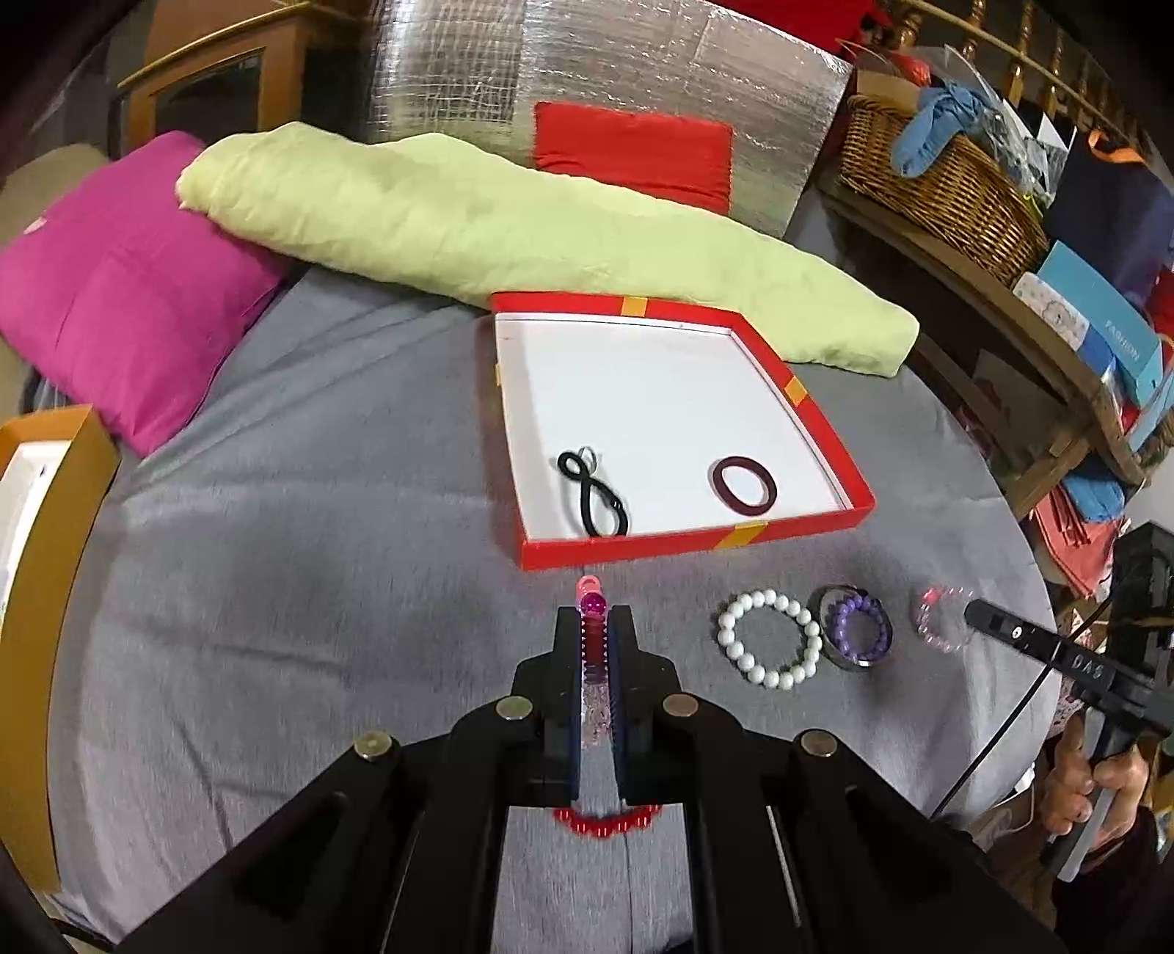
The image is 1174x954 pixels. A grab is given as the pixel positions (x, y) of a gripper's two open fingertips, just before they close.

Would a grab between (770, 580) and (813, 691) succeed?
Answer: Yes

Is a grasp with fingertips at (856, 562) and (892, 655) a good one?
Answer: No

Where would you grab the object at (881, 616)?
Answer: [[773, 579], [814, 692]]

